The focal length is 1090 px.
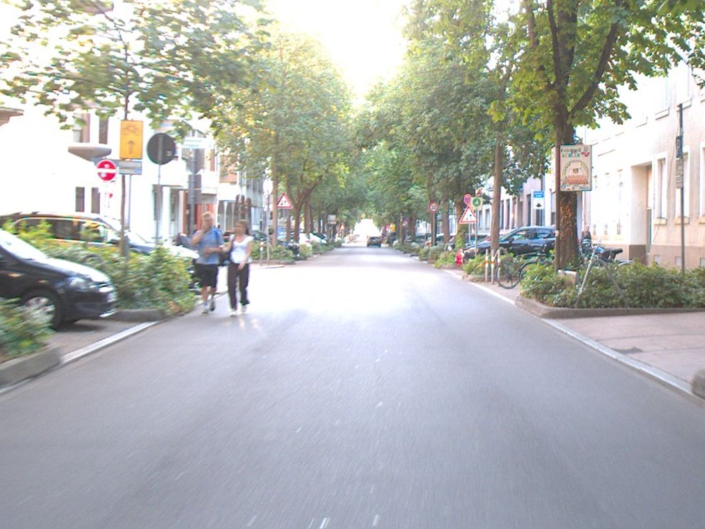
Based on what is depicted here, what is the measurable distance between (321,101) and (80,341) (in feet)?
119

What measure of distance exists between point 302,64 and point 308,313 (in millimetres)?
29798

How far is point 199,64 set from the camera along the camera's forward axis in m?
18.3

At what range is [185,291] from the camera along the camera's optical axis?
21.4 meters

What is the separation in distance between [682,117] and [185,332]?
69.6 ft

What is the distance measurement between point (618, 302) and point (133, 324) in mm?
8535

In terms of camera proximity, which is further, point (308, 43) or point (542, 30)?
point (308, 43)

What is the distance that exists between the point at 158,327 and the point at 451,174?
95.0 ft

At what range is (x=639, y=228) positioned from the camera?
3991 centimetres

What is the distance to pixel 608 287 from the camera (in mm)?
21115

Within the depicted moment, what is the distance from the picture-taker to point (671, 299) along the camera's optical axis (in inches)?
764

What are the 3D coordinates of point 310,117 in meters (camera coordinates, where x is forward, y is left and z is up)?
(49.53, 1.92, 6.34)

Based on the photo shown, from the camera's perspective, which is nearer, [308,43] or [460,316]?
[460,316]

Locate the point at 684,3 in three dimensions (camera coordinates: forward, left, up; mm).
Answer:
(10556, -3324, 2494)

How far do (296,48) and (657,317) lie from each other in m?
32.8

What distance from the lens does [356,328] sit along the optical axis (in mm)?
17310

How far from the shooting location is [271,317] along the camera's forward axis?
65.2ft

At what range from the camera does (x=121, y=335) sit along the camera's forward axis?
53.0 ft

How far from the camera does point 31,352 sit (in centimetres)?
1180

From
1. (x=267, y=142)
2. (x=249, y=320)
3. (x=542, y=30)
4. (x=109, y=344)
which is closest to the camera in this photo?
(x=109, y=344)

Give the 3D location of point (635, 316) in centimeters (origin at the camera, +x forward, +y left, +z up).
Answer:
(1883, -498, -90)

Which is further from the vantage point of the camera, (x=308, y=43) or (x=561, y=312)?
(x=308, y=43)

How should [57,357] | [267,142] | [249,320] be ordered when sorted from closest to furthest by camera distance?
1. [57,357]
2. [249,320]
3. [267,142]
